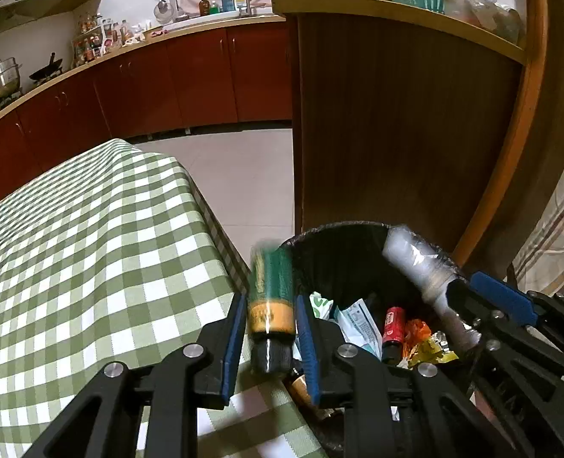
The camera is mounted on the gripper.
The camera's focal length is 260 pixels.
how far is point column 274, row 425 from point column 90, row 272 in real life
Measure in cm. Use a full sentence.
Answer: Taking depth into account, point column 90, row 272 and point column 274, row 425 are 16.9cm apart.
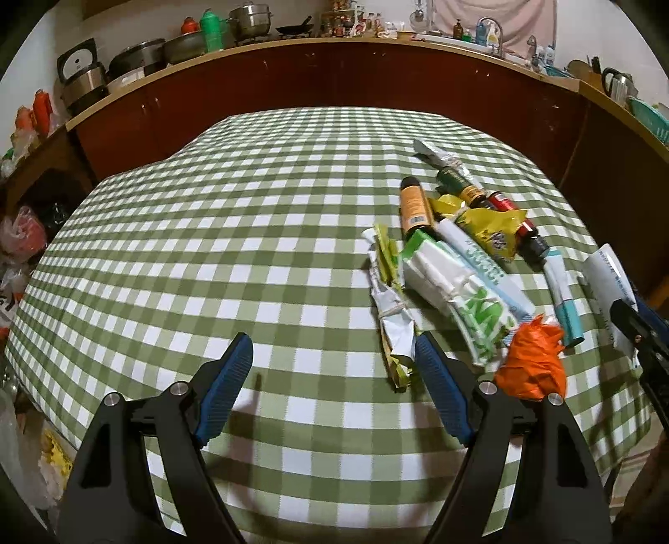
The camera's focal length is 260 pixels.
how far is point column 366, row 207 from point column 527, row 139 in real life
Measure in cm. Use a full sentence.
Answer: Taking depth into account, point column 527, row 139 and point column 366, row 207 are 172.0cm apart.
